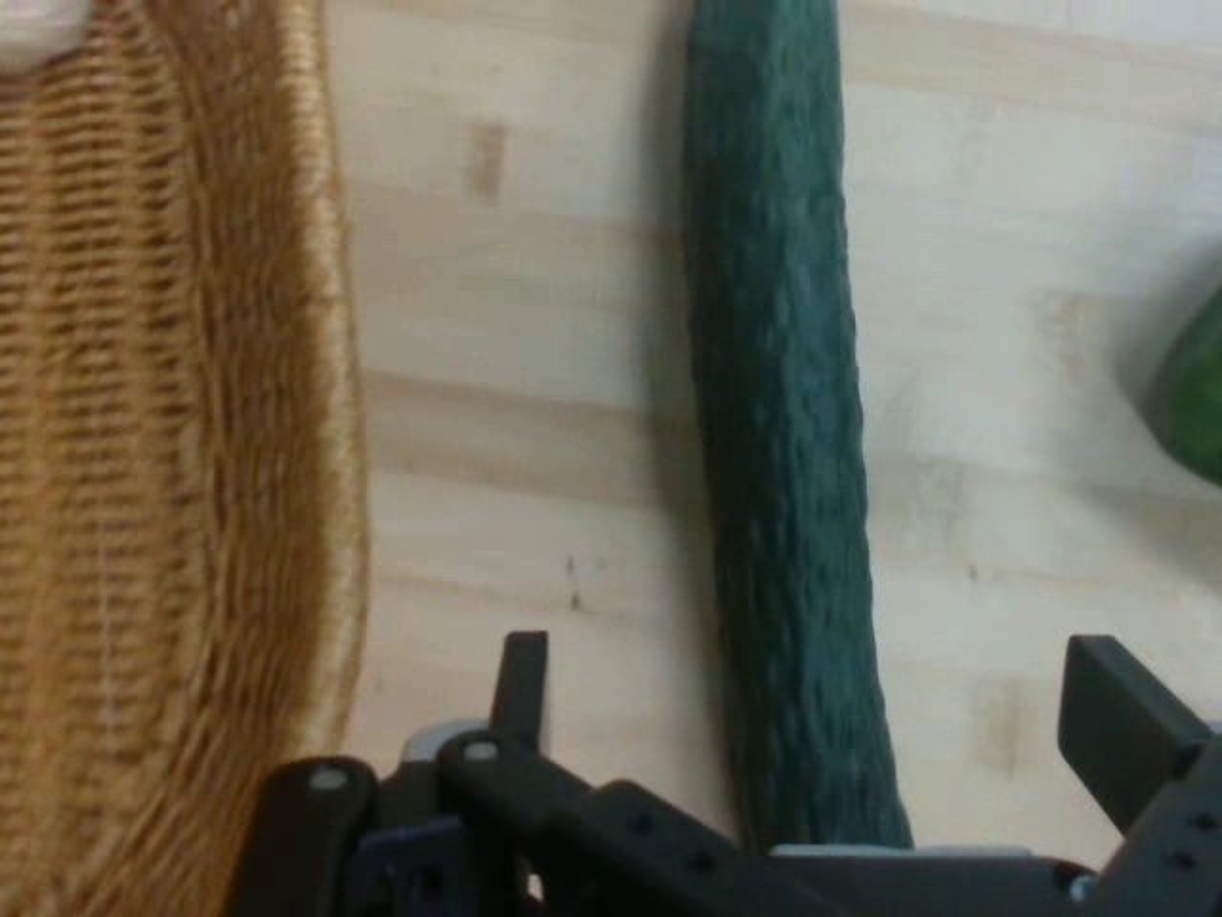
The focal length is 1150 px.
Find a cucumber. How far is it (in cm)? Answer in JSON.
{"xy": [781, 440], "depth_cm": 25.4}
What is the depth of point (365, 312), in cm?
28.3
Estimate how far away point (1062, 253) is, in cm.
29.2
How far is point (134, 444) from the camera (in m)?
0.27
